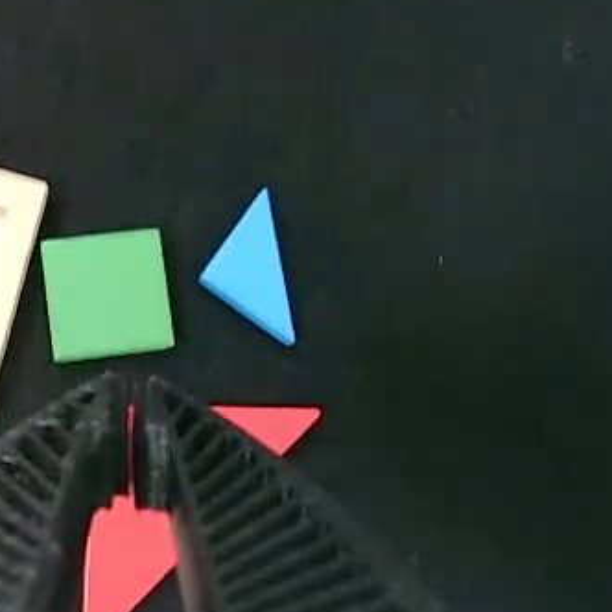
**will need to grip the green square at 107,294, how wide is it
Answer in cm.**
Around 3.6 centimetres

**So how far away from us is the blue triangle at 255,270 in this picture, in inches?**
Around 9.8 inches

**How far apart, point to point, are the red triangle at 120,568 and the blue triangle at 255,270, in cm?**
Around 9.4 centimetres

